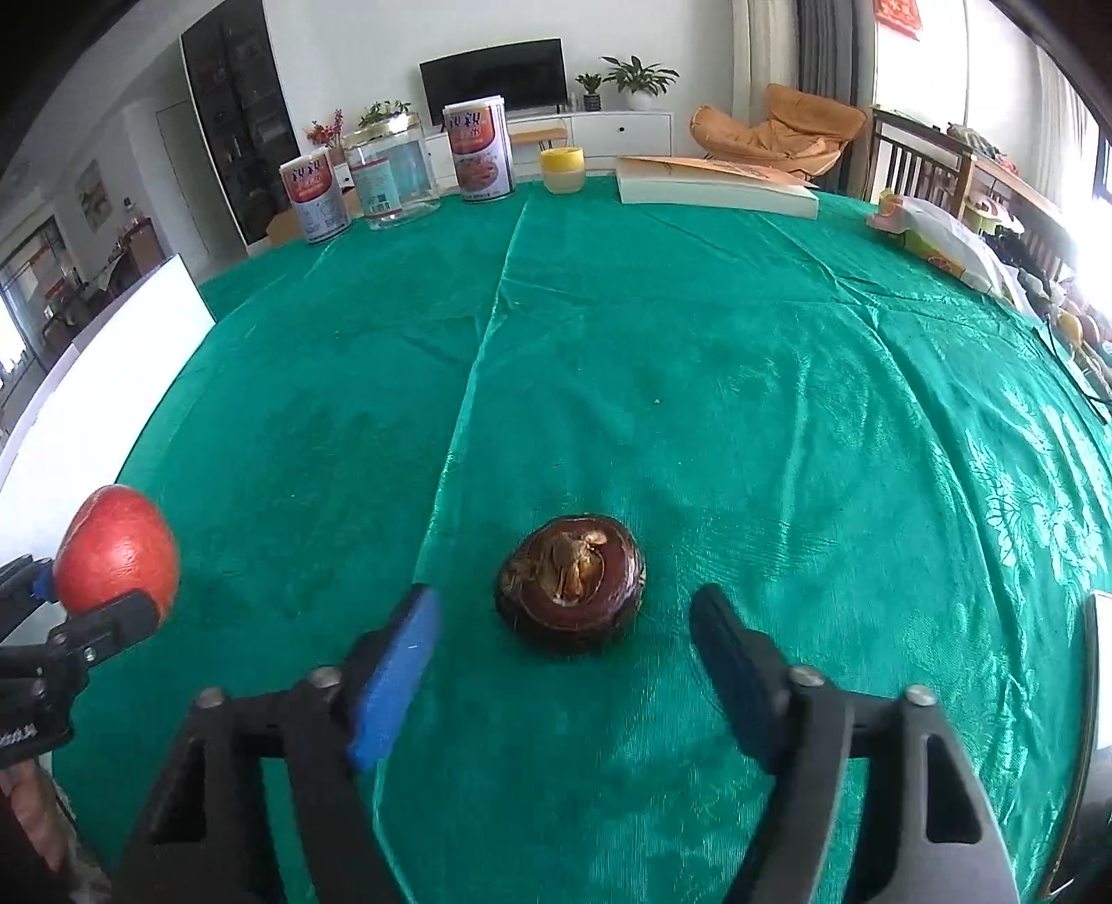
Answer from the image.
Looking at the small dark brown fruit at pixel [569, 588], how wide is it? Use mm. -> 43 millimetres
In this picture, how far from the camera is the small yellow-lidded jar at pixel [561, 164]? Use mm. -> 358 millimetres
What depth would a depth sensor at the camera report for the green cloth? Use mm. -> 166 millimetres
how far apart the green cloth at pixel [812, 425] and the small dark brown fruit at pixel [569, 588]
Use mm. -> 132 millimetres
